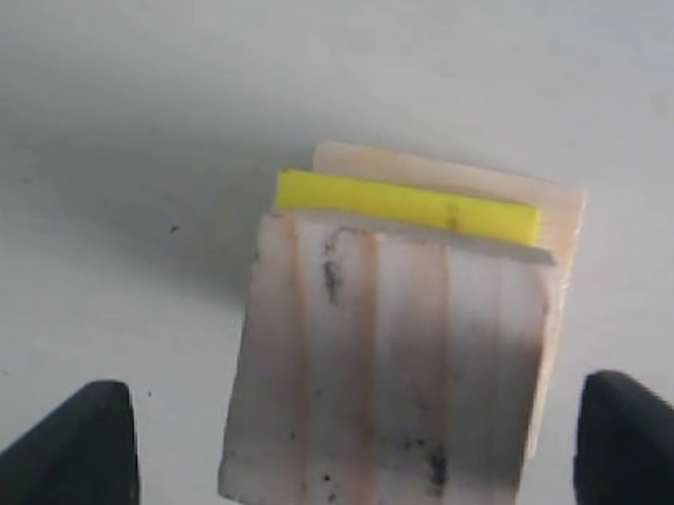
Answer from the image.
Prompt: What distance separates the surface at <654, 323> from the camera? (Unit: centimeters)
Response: The surface at <654, 323> sits about 30 cm away.

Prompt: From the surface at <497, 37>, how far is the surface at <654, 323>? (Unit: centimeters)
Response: Looks like 12 cm.

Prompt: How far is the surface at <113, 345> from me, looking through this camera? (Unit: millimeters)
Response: Depth: 357 mm.

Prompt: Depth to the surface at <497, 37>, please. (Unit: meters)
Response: The surface at <497, 37> sits about 0.31 m away.

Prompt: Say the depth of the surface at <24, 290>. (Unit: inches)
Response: Looks like 14 in.

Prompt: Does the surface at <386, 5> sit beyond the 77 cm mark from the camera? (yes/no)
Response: No

